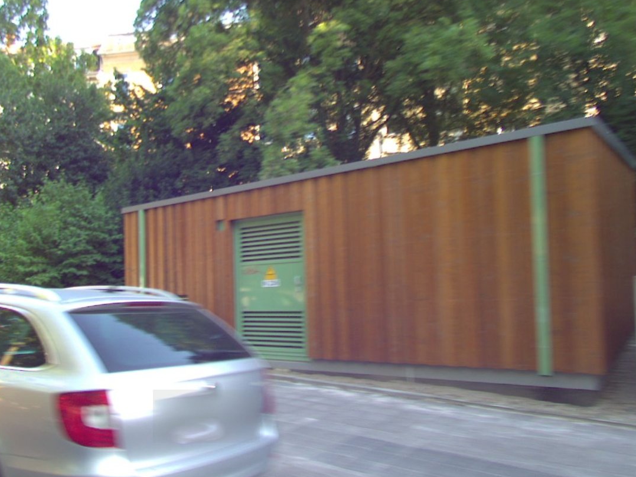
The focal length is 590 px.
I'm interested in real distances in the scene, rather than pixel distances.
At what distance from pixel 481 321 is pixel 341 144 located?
11.3 m

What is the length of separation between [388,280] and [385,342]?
824mm

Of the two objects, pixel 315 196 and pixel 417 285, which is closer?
pixel 417 285

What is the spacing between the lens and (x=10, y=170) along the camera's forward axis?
53.0 feet

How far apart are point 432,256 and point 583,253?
165 centimetres

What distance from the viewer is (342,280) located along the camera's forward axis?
28.0 feet

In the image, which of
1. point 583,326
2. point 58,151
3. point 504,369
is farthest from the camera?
point 58,151

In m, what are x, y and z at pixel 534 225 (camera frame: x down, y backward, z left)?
(-0.14, -7.27, -2.41)

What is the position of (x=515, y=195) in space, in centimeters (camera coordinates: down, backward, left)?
(-48, -742, -225)

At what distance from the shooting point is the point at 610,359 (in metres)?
6.88

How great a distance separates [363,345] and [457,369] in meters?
1.28

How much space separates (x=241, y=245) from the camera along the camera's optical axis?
32.1 feet

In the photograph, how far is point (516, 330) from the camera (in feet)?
23.9

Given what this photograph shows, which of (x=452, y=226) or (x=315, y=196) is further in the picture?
(x=315, y=196)

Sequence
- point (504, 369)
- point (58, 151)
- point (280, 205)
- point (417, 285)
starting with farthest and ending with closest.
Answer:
point (58, 151) → point (280, 205) → point (417, 285) → point (504, 369)

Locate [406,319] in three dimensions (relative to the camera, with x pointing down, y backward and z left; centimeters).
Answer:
(104, -800, -113)

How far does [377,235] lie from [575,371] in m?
2.79

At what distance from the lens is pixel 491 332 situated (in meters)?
7.47

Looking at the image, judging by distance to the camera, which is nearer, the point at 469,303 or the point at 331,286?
the point at 469,303

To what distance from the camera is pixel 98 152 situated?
64.0 feet

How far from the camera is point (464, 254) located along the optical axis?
7694 mm

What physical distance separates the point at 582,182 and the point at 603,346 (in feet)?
5.68

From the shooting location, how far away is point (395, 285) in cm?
815
